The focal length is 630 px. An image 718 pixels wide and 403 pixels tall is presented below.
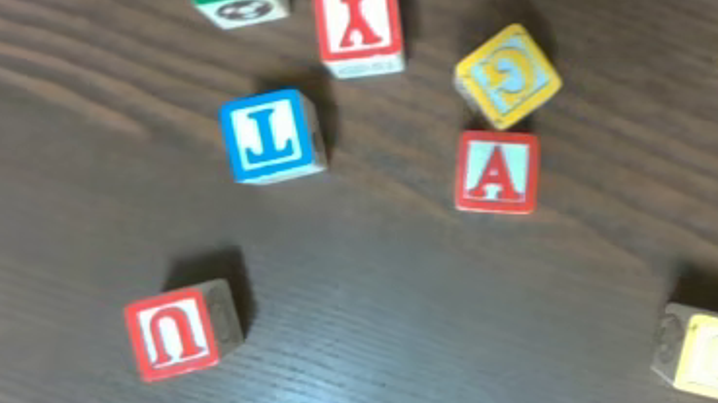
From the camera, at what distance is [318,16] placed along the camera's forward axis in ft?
0.801

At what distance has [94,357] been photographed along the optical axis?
28.6cm

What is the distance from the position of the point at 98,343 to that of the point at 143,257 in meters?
0.041

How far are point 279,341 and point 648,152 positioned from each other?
0.579ft

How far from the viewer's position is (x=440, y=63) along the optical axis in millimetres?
267

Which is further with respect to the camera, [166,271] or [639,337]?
[166,271]

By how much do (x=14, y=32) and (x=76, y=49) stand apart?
0.027 metres

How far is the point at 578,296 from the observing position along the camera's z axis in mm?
257

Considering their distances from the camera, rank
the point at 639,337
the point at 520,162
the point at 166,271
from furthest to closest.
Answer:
the point at 166,271
the point at 639,337
the point at 520,162

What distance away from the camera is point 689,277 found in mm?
251

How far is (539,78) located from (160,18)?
0.161 meters

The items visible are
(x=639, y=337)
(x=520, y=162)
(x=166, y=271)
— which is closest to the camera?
(x=520, y=162)

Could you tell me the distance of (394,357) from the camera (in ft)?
0.880

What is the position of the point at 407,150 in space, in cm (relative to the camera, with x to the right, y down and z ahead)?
(2.1, -2.1, 26.9)

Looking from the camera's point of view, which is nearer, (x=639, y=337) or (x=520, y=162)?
(x=520, y=162)

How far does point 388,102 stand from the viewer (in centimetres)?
27.0

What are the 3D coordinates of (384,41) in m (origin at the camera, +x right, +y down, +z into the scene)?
(0.010, -0.059, 0.240)

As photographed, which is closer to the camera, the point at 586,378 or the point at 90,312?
the point at 586,378

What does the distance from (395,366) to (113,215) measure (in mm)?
135

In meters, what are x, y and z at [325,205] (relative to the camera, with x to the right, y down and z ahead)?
(-0.013, 0.002, 0.273)

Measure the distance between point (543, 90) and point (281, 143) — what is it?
10.0 centimetres

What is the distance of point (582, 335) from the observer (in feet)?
0.843

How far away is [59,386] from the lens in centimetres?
28.8
